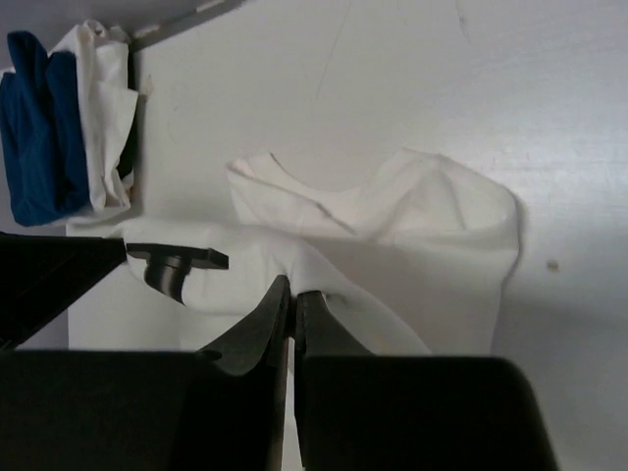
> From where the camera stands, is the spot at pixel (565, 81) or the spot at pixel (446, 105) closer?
Between the spot at pixel (446, 105) and the spot at pixel (565, 81), the nearer to the camera turns out to be the spot at pixel (565, 81).
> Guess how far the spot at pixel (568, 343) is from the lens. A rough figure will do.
From the lens, the spot at pixel (568, 343) is about 0.21 m away.
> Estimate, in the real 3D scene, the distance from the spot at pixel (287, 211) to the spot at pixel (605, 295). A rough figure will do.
Taking depth into account, the spot at pixel (287, 211) and the spot at pixel (605, 295) are 0.23 m apart.
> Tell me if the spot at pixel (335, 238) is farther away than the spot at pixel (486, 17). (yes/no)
Yes.
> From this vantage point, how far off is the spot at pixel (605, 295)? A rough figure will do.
In this image, the depth of the spot at pixel (605, 295) is roughly 0.20 m.
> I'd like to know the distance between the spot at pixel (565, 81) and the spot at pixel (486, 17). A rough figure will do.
Going straight from the spot at pixel (565, 81) to the spot at pixel (486, 17) covers 0.06 m.
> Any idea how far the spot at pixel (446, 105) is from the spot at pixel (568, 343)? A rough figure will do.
Going straight from the spot at pixel (446, 105) to the spot at pixel (568, 343) covers 0.16 m.
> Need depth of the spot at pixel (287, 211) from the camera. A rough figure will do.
The depth at the spot at pixel (287, 211) is 0.33 m.
